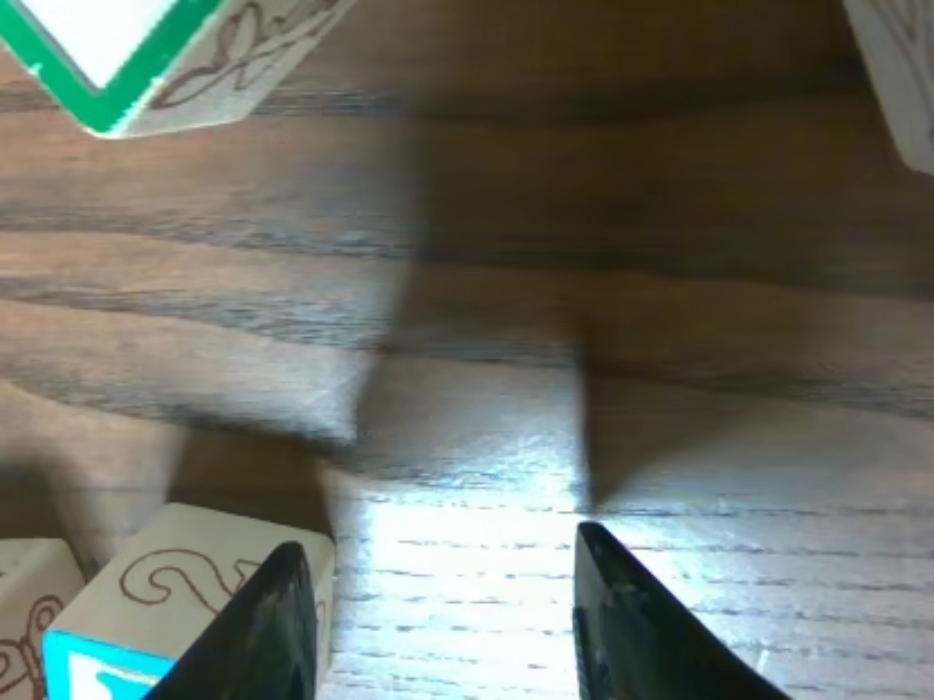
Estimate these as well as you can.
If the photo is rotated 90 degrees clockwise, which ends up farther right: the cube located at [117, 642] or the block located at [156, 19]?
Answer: the block
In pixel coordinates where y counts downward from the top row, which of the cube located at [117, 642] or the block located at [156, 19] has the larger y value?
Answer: the cube
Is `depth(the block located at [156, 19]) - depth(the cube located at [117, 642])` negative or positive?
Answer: negative
